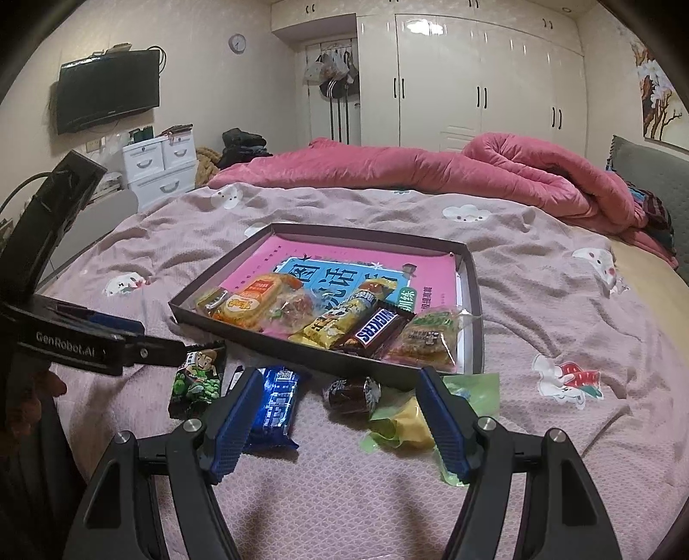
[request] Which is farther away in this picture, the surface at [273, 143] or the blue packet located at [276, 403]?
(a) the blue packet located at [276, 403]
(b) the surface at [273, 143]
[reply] b
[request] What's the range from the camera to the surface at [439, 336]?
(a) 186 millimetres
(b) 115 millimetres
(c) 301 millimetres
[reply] a
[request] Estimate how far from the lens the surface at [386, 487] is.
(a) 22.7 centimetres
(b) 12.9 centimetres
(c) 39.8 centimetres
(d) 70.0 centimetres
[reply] b
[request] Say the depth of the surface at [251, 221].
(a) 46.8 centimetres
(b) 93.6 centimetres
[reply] a
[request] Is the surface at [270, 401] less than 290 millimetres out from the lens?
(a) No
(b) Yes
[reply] b
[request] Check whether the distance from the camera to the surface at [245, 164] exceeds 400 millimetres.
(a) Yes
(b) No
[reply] a
